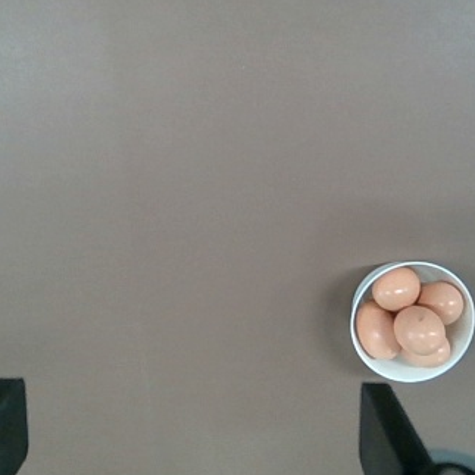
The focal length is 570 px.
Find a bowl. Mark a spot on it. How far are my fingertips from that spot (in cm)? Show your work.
Where the fingertips would meet: at (198, 394), depth: about 16.4 cm
Bowl: at (397, 369), depth: about 54.1 cm
Forward = object depth - fingertip depth = 54.1 - 16.4 = 37.7 cm
Right of the fingertips: about 16.5 cm
Down from the fingertips: about 11.4 cm
Total distance = sqrt(forward^2 + right^2 + down^2) = sqrt(37.7^2 + 16.5^2 + 11.4^2) = 42.7 cm
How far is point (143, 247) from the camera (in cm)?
56.4
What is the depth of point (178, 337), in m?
0.58
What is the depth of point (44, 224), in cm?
56.0
